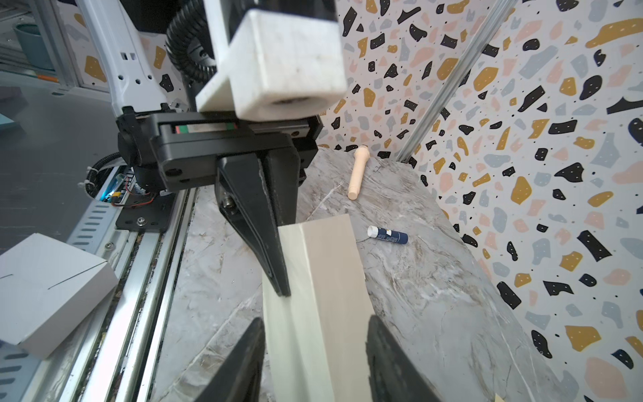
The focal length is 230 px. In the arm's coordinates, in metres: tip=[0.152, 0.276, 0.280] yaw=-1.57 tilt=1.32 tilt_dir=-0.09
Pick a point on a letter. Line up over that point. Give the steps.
Letter: pixel (323, 278)
Going straight down, the gripper lands at: (279, 370)
Error right in the image ~ 0.007 m
Error up in the image ~ 0.025 m
Image right, in the arm's axes = (cos(yaw), sin(yaw)) = (cos(-1.57), sin(-1.57)) = (0.001, -1.000)
Image up, in the arm's axes = (-sin(yaw), cos(yaw)) = (1.000, 0.001)
Move = error right * image right + error up * image up = 0.007 * (0.001, -1.000) + 0.025 * (1.000, 0.001) = (0.025, -0.007) m
Goal = tip + move = (0.152, 0.276) + (0.025, -0.007) = (0.177, 0.269) m
Length of the move = sqrt(0.025**2 + (-0.007)**2) = 0.026 m
Lined up to begin with (within 0.02 m)? 0.026 >= 0.02, so no
